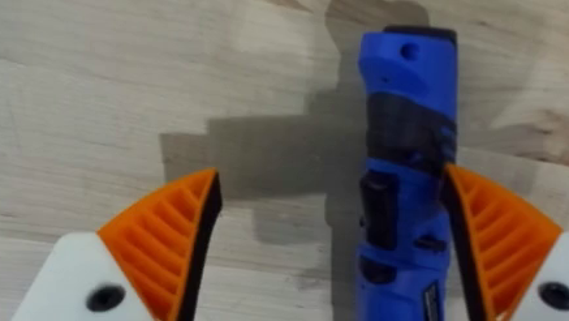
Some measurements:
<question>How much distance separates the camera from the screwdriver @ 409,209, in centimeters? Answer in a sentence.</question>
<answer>Seen from the camera, the screwdriver @ 409,209 lies at a depth of 18.3 cm.</answer>
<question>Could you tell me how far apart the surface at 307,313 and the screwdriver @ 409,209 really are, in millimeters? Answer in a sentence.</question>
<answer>The surface at 307,313 and the screwdriver @ 409,209 are 119 mm apart.</answer>
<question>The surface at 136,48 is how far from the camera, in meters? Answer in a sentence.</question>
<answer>The surface at 136,48 is at a depth of 0.207 m.</answer>
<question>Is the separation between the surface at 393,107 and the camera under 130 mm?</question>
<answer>No.</answer>
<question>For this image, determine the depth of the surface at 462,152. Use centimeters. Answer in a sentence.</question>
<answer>Seen from the camera, the surface at 462,152 lies at a depth of 23.0 cm.</answer>
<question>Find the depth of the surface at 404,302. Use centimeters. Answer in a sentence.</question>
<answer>The estimated depth of the surface at 404,302 from the camera is 18.6 cm.</answer>
